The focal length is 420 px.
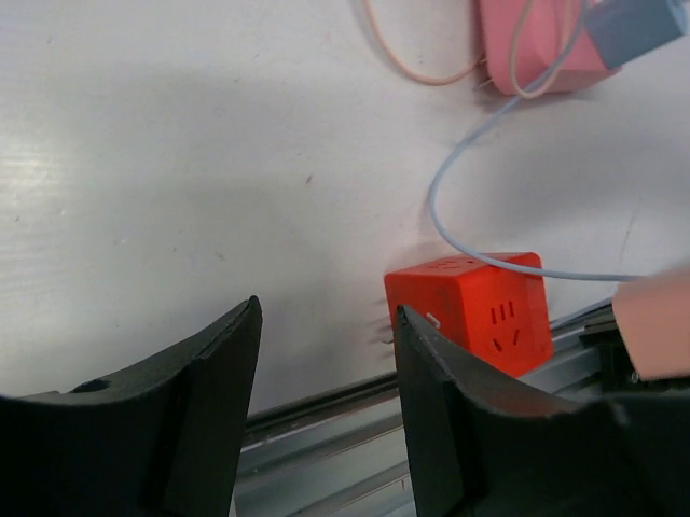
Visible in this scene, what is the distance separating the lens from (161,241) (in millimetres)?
179

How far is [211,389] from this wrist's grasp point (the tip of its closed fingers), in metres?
0.06

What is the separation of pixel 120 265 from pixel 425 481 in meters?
0.14

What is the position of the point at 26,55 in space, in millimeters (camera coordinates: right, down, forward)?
(-118, -77, 156)

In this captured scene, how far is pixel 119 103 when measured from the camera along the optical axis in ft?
0.56

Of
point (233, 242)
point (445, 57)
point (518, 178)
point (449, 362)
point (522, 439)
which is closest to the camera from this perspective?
point (522, 439)

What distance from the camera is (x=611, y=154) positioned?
1.165 feet

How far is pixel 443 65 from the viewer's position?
0.26 meters

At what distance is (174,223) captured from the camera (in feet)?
0.60

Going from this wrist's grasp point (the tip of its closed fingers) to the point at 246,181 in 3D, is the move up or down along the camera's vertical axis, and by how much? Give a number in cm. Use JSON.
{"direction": "up", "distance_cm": 5.5}

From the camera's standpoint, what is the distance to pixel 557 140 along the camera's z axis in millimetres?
317

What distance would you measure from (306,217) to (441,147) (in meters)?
0.10

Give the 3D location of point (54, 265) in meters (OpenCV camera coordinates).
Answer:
(-0.111, 0.002, 0.160)

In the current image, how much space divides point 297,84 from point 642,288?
172mm

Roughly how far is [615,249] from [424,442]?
343 mm

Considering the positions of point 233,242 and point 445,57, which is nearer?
point 233,242

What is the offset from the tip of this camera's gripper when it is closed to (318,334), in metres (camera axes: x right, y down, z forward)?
(-0.007, 0.020, 0.067)

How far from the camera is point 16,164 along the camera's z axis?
154mm

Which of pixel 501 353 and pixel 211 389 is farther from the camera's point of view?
pixel 501 353

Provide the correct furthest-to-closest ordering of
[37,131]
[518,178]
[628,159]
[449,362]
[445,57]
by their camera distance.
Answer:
[628,159] > [518,178] > [445,57] > [37,131] > [449,362]

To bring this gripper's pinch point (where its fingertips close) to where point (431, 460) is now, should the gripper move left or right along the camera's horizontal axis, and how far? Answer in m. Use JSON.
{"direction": "right", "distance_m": 0.024}

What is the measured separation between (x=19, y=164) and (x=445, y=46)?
0.23 metres

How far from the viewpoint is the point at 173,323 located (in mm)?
182

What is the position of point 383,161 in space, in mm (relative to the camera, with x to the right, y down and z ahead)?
(22, -56, 237)

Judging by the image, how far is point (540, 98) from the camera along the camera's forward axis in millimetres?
308

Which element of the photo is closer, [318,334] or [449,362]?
[449,362]

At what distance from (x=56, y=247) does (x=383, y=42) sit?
7.63 inches
